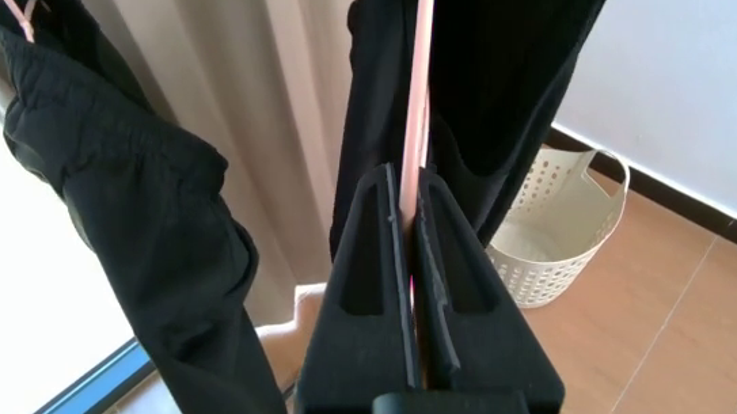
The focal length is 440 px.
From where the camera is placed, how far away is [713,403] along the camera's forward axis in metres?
1.07

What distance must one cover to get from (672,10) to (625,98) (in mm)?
278

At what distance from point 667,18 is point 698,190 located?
20.65 inches

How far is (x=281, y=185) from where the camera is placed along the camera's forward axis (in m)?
0.97

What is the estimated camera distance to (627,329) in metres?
1.20

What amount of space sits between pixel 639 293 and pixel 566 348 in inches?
11.36

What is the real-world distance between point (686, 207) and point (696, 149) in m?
0.20

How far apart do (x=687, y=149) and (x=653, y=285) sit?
1.326ft

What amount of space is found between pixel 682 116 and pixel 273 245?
1174mm

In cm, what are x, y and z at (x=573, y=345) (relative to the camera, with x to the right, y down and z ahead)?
(55.3, 37.2, 118.8)

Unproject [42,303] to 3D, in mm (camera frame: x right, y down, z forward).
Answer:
(-696, 206, 935)

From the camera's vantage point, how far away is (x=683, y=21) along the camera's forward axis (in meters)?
1.08

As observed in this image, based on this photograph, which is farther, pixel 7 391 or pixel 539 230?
pixel 539 230

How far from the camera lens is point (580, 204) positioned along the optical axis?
122.5 centimetres

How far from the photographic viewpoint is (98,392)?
1.15 metres

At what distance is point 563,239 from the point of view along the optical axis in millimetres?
1285

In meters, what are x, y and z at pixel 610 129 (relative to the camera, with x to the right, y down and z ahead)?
(0.778, -0.251, 1.402)

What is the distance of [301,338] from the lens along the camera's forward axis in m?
1.29

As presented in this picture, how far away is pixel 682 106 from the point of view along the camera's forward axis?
120.0 centimetres
